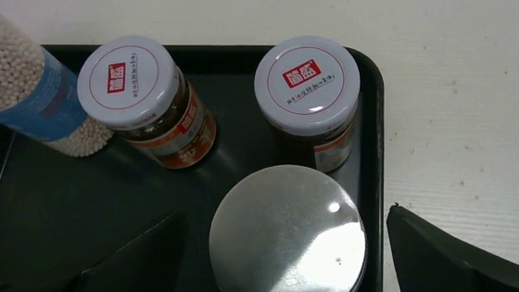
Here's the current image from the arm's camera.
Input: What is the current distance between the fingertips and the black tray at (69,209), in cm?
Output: about 24.1 cm
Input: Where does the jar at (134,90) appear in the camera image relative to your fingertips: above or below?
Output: above
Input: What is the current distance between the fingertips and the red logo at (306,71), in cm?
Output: about 9.9 cm
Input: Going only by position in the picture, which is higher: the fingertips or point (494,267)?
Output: the fingertips
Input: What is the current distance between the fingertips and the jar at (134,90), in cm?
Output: about 13.3 cm
